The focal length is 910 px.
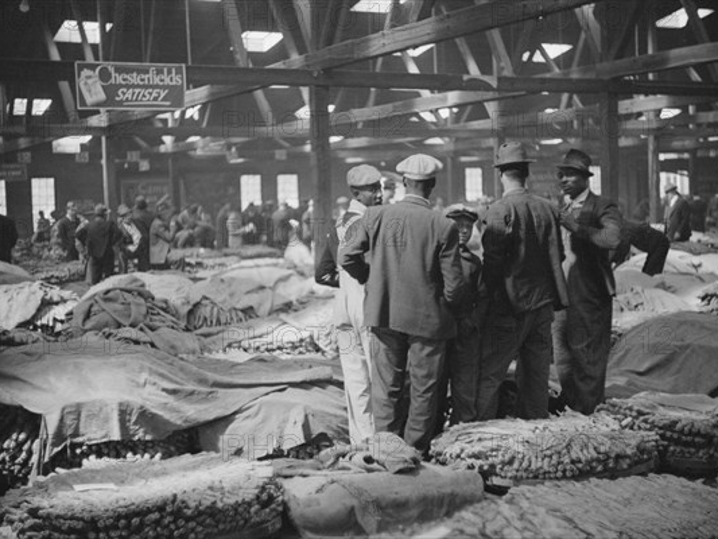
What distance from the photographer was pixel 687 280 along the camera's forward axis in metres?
9.93

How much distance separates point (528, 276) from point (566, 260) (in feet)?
2.00

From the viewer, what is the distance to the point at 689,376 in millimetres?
6970

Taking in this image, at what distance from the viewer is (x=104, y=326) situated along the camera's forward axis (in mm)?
7735

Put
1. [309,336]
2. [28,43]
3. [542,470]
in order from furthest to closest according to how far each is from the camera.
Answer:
1. [28,43]
2. [309,336]
3. [542,470]

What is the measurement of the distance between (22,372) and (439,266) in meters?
2.76

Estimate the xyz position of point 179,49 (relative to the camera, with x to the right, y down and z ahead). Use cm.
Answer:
(-367, -451, 1856)

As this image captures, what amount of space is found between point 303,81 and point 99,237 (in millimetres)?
3597

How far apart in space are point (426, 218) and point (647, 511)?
1.98 m

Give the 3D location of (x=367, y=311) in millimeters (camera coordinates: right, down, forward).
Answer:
(47, 248, 5305)

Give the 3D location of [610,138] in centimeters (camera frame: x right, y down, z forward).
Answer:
(356, -186, 1284)

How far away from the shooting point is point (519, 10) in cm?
857

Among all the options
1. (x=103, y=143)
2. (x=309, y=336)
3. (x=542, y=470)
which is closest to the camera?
(x=542, y=470)

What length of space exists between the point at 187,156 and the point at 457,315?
70.6ft

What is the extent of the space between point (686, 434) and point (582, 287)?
1125 mm

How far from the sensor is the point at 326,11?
10959 mm

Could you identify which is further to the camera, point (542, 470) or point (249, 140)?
point (249, 140)

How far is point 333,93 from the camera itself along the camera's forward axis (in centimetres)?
2228

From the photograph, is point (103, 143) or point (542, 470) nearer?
point (542, 470)

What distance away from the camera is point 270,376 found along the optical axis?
20.4 feet

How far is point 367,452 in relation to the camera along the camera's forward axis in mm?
4672

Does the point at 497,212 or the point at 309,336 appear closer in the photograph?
the point at 497,212

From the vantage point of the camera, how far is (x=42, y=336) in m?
7.51
